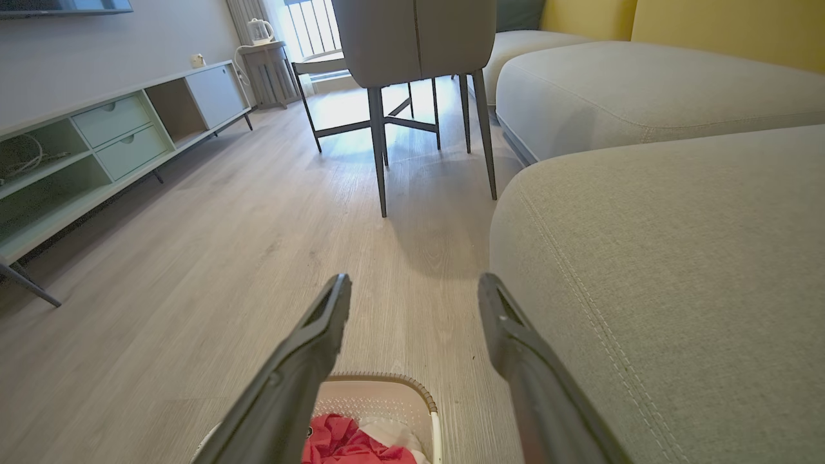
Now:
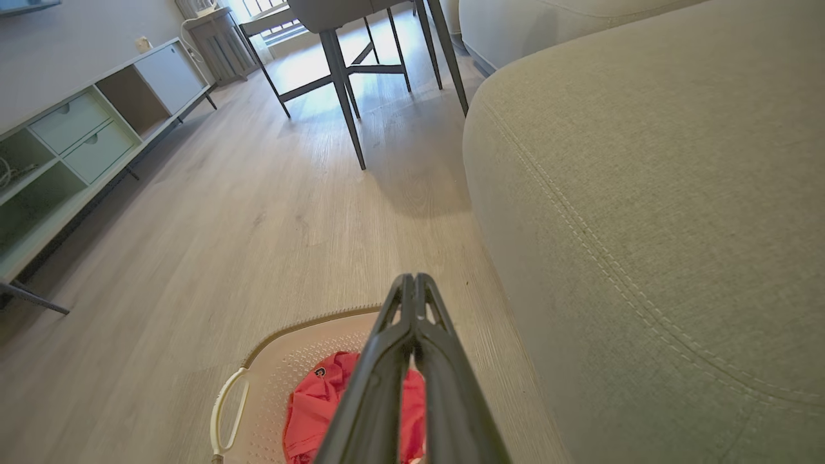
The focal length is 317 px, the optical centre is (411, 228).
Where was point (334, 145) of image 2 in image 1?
[359, 187]
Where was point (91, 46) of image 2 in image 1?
[151, 53]
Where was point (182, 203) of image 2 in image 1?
[199, 215]
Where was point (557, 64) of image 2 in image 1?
[601, 174]
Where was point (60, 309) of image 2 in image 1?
[52, 301]
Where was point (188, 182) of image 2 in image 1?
[210, 195]
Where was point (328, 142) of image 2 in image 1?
[354, 183]
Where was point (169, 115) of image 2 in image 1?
[206, 128]
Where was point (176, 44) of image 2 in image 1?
[228, 66]
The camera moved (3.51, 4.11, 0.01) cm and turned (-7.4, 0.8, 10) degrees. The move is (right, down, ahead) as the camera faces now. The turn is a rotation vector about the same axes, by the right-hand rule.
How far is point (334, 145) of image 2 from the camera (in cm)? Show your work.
Same point in image 1: (359, 187)
Lens distortion: small
Without the rotation = (359, 187) rotated by (7.4, -0.8, -10) degrees = (343, 155)
Parallax in y = 155 - 145 = 10 px
Pixels from centre = 155 - 228 = -73 px
Depth = (focal length · move down - pixels from centre · move ahead) / parallax = (317 · 4.11 - (-73) · 0.01) / 10 = (1302.87 - (-0.73)) / 10 = 1303.6 / 10 = 130.4 cm
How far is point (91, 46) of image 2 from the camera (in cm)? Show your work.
Same point in image 1: (151, 53)
Lens distortion: too large to triangulate
Depth ≈ 190.0 cm
